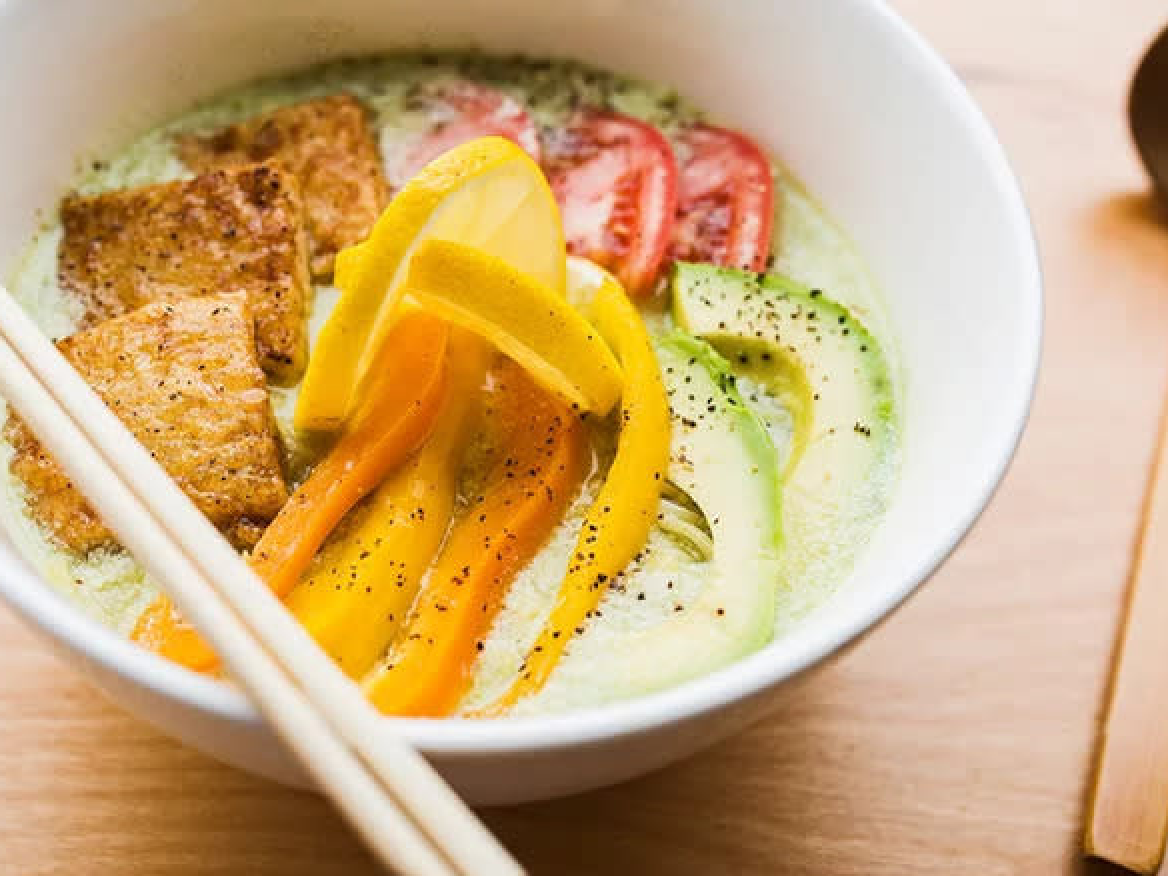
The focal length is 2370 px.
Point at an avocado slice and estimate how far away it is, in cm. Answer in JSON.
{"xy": [733, 527], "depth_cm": 40.8}
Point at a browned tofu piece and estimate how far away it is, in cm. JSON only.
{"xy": [171, 417], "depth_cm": 42.8}
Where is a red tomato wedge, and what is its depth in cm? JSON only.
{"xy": [615, 193], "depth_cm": 47.6}
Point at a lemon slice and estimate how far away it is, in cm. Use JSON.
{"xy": [421, 213], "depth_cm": 40.8}
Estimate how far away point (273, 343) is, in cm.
44.4
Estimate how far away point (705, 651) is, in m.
0.389
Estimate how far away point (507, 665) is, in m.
0.405
